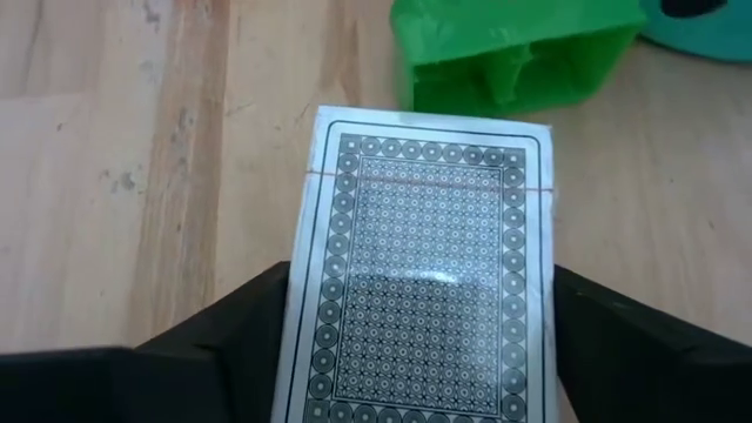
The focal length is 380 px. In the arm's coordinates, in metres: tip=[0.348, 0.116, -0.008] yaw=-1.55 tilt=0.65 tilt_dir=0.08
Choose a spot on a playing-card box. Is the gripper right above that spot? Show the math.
Playing-card box: at (423, 270)
Going straight down, the gripper lands at: (414, 279)
Error right in the picture ≈ 0.001 m
Error up in the picture ≈ 0.000 m
Picture right, in the arm's axes = (cos(yaw), sin(yaw)) = (cos(-1.55), sin(-1.55)) = (0.021, -1.000)
Picture up, in the arm's axes = (-sin(yaw), cos(yaw)) = (1.000, 0.021)
Move = error right × picture right + error up × picture up = 0.001 × (0.021, -1.000) + 0.000 × (1.000, 0.021) = (0.000, -0.001) m
New position = tip + move = (0.348, 0.116) + (0.000, -0.001) = (0.348, 0.115) m
Length of the move = √(0.000² + (-0.001)²) = 0.001 m
Lined up (within 0.02 m)? 0.001 < 0.02, so yes
